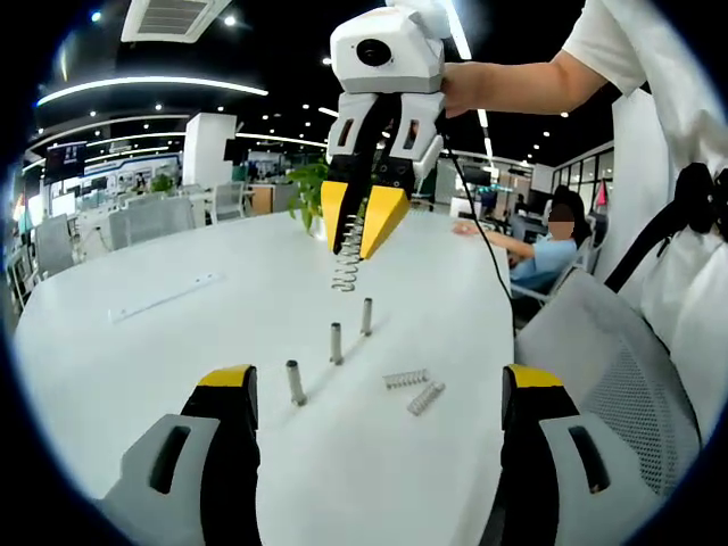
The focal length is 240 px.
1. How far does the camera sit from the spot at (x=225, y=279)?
45.8 centimeters
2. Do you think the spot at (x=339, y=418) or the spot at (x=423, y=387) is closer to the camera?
the spot at (x=339, y=418)
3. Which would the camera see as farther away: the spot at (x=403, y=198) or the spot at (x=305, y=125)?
the spot at (x=305, y=125)
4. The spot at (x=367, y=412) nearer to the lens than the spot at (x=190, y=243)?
yep
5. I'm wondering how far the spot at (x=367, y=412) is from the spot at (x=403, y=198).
20.8 centimeters
